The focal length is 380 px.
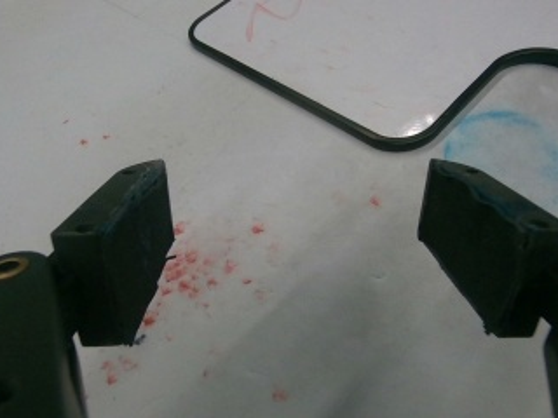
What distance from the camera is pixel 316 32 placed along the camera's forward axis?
0.200 m

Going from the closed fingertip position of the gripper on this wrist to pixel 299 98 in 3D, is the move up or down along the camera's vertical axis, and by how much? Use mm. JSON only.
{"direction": "up", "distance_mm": 46}

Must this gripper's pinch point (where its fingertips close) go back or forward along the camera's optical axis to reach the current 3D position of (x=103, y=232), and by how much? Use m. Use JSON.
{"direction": "back", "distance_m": 0.036}

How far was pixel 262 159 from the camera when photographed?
16.3 cm

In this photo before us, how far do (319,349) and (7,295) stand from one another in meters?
0.085

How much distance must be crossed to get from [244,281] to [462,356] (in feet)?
0.237

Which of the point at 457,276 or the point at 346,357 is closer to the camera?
the point at 457,276

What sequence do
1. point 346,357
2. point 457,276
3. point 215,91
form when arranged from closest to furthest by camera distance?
point 457,276
point 346,357
point 215,91

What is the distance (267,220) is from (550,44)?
145 mm

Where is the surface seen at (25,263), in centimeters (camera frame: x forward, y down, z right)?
(7.1, 1.0, -4.8)

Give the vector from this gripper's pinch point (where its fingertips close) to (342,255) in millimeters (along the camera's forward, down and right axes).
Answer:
(25, 21, 18)

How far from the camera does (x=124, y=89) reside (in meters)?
0.208

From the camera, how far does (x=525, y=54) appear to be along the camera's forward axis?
164mm

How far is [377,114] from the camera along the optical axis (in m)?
0.161

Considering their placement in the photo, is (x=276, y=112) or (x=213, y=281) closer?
(x=213, y=281)

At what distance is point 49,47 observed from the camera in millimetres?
249

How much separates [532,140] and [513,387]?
9.2cm

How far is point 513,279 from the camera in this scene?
7.6cm

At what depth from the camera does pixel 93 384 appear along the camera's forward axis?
0.407 ft

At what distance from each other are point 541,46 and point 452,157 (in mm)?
72

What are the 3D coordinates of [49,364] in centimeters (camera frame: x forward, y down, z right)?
(5.1, 2.1, -3.1)

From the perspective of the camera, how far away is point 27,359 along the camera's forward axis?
0.052 meters

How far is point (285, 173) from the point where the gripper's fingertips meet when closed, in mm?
50

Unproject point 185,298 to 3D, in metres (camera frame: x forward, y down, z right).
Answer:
(0.135, 0.032, -0.033)

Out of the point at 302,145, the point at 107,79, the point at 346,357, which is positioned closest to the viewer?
the point at 346,357

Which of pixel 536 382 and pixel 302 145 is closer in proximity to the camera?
pixel 536 382

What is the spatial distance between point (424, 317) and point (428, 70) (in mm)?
111
